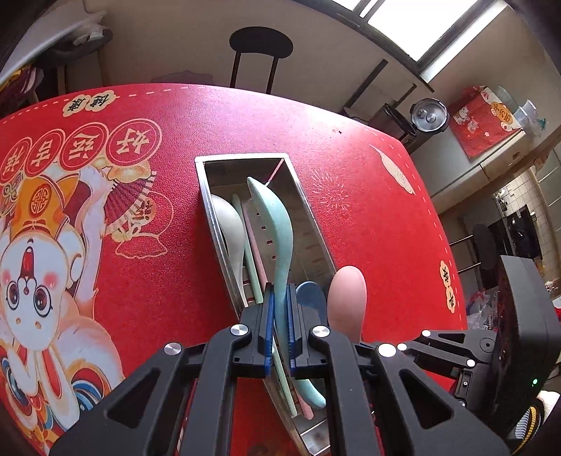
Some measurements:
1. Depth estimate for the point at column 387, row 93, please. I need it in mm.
About 1064 millimetres.
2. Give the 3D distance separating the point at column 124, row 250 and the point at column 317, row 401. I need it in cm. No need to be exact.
About 18 centimetres.
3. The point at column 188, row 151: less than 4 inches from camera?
No.
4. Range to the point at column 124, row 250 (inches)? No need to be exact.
About 6 inches.
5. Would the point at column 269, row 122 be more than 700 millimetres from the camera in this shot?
No.
